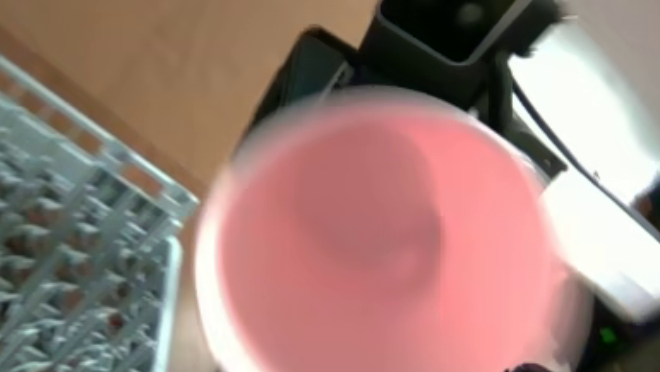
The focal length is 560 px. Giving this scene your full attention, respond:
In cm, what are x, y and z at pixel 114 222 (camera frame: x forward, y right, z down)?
(66.5, -27.0, 4.5)

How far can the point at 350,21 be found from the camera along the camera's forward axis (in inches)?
35.03

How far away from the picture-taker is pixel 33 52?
841 millimetres

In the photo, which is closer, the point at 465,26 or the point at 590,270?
the point at 465,26

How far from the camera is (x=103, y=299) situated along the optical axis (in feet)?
1.881

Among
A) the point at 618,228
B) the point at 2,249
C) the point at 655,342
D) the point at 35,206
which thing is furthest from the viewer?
the point at 35,206

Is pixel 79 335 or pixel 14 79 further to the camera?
pixel 14 79

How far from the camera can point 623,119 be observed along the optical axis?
424.8 centimetres

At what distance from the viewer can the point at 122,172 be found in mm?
682

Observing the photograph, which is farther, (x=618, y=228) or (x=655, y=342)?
(x=655, y=342)

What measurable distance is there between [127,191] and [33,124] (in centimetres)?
14.0

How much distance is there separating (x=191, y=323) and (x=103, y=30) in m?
0.484

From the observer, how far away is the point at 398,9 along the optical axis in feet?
0.717

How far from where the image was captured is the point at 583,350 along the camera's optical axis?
48.4 cm

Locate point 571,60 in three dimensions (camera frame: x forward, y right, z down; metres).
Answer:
(4.034, 1.614, -0.846)

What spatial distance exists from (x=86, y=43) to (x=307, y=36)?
2.477ft

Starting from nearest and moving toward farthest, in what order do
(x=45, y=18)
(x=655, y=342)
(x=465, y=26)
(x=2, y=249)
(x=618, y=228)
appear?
(x=465, y=26)
(x=618, y=228)
(x=655, y=342)
(x=2, y=249)
(x=45, y=18)

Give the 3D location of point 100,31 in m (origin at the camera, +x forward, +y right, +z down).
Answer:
(0.845, -0.364, -0.245)

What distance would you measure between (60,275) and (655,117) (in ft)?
14.901

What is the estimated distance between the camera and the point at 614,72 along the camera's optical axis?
4096mm

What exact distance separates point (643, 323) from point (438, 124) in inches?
16.85

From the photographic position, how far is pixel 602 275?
434 millimetres

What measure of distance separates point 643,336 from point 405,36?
364 millimetres
